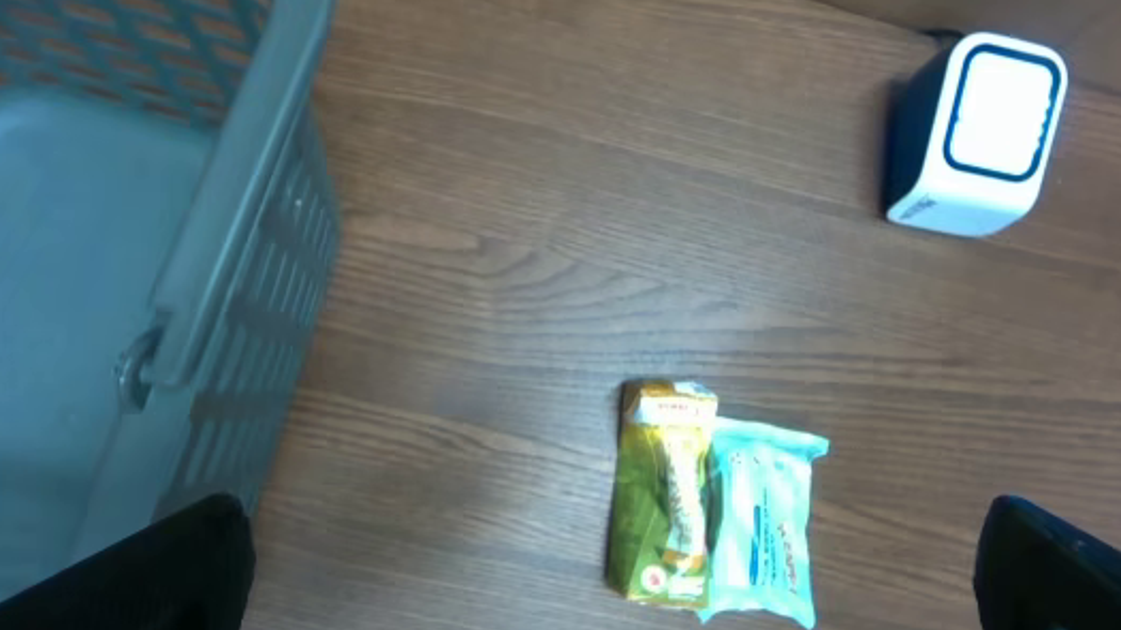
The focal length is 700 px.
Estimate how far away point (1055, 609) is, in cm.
7.2
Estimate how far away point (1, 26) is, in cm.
34.4
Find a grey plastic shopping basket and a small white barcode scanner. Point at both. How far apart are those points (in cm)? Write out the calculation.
Grey plastic shopping basket: at (127, 223), depth ≈ 42.2 cm
Small white barcode scanner: at (976, 107), depth ≈ 46.5 cm
Offset in the image plane ≈ 55.1 cm
Depth offset = 46.5 − 42.2 = 4.3 cm
Distance = √(offset in the image plane² + depth offset²) = √(55.1² + 4.3²) = 55.3 cm
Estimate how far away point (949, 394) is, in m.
0.51
